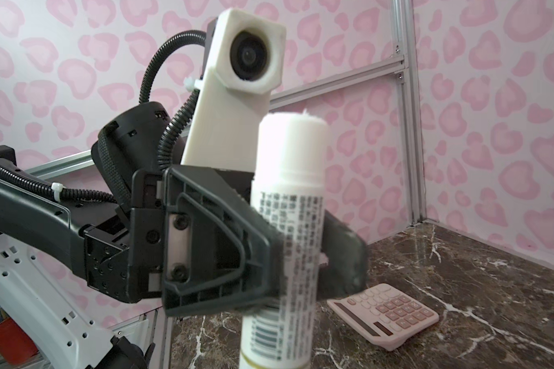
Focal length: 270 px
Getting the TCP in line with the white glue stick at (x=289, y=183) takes 1.3 centimeters to the right and 5.6 centimeters up.
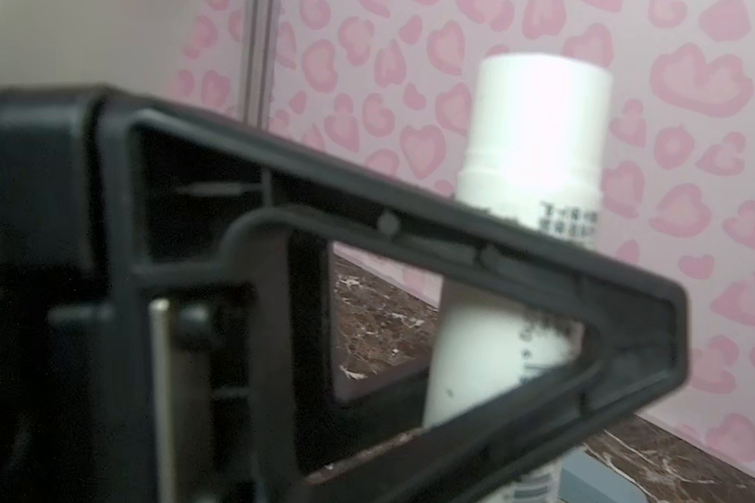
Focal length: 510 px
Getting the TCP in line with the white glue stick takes 1.7 centimeters to the right and 6.6 centimeters up.
